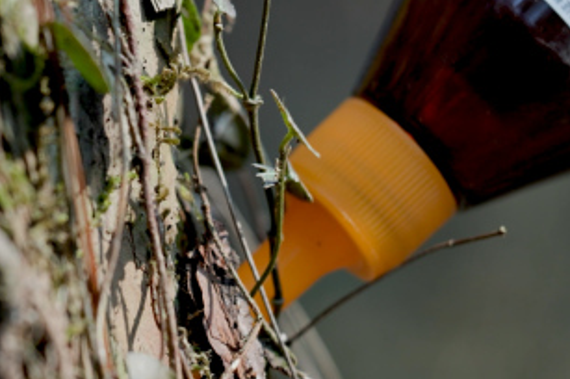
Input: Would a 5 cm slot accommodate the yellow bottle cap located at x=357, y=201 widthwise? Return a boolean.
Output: true
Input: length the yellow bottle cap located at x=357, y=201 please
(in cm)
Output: 4 cm
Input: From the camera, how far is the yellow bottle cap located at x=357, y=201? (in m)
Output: 0.20 m
